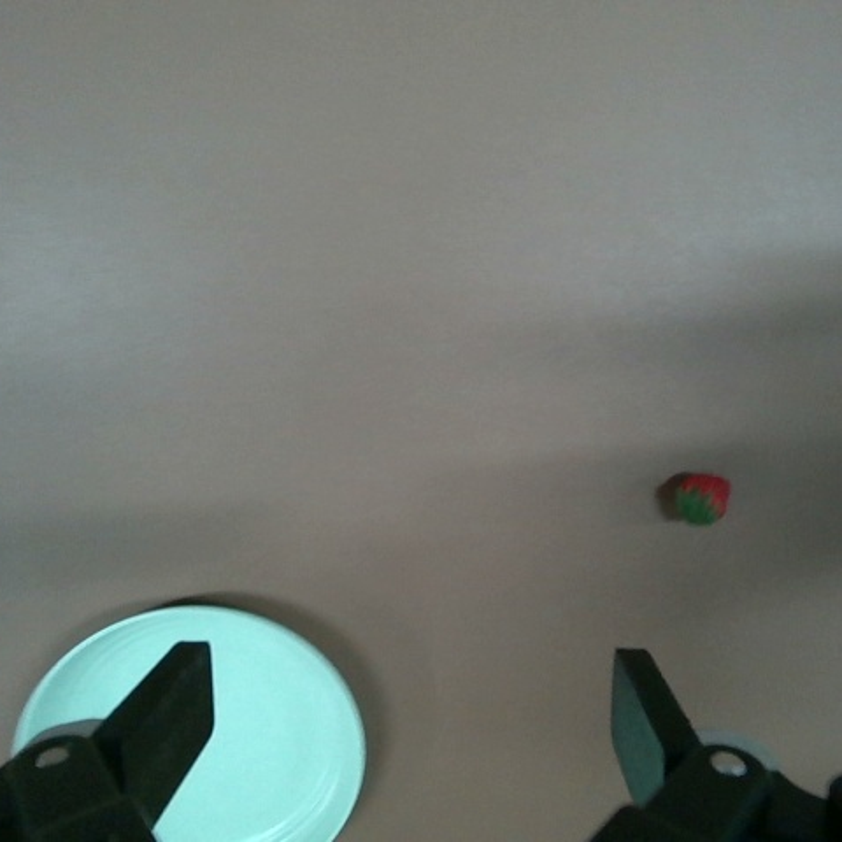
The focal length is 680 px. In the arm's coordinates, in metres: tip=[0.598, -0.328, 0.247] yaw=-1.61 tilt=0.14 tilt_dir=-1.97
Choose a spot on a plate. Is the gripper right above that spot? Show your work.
Plate: pixel (278, 772)
Where the gripper would land: (386, 476)
Error right in the picture ≈ -0.075 m
Error up in the picture ≈ -0.188 m
Picture right, in the arm's axes = (cos(yaw), sin(yaw)) = (cos(-1.61), sin(-1.61)) = (-0.039, -0.999)
Picture up, in the arm's axes = (-sin(yaw), cos(yaw)) = (0.999, -0.039)
Move = error right × picture right + error up × picture up = -0.075 × (-0.039, -0.999) + (-0.188) × (0.999, -0.039) = (-0.185, 0.082) m
Target = tip + move = (0.598, -0.328) + (-0.185, 0.082) = (0.413, -0.246) m
Distance to move = √((-0.185)² + 0.082²) = 0.202 m
Lined up (within 0.02 m)? 0.202 ≥ 0.02, so no
